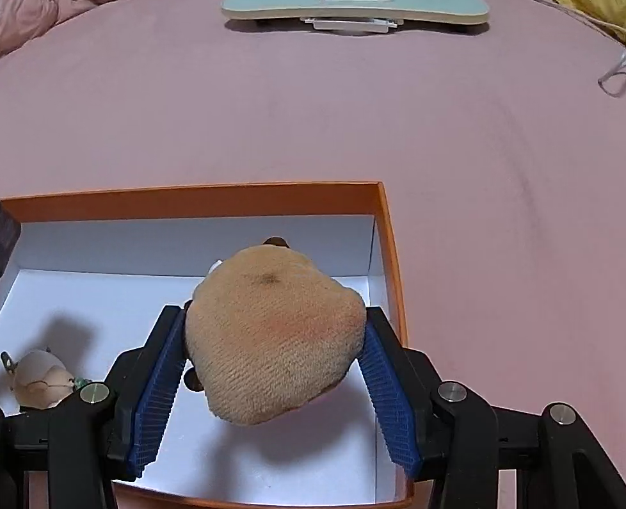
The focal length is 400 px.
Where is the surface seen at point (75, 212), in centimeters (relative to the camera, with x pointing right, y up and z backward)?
(-12.4, 2.0, -18.0)

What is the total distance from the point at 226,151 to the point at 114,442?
0.258 metres

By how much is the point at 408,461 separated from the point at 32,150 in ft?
1.418

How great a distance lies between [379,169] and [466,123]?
0.331 feet

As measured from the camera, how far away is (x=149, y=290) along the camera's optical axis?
21.0 centimetres

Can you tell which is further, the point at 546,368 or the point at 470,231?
the point at 470,231

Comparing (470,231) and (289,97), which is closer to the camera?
(470,231)

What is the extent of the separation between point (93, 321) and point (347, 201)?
0.505 ft

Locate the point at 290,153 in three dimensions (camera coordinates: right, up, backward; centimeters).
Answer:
(-1.6, 7.4, -28.4)

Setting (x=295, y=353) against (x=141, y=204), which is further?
(x=141, y=204)

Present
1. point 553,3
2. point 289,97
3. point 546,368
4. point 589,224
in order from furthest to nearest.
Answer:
point 553,3
point 289,97
point 589,224
point 546,368

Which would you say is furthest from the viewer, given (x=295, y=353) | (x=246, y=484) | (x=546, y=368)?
(x=546, y=368)

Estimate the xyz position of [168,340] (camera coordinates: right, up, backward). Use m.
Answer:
(-0.038, -0.023, -0.098)

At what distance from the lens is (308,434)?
159mm

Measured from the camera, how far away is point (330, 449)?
154 mm

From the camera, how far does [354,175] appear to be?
264 millimetres

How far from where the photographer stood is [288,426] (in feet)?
0.530

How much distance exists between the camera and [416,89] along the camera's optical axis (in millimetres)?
337

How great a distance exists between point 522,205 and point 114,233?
0.818 feet

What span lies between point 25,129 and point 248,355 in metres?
0.451

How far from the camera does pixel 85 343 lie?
0.188 meters

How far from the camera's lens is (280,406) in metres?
0.098

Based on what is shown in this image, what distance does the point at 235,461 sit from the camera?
15.1 cm
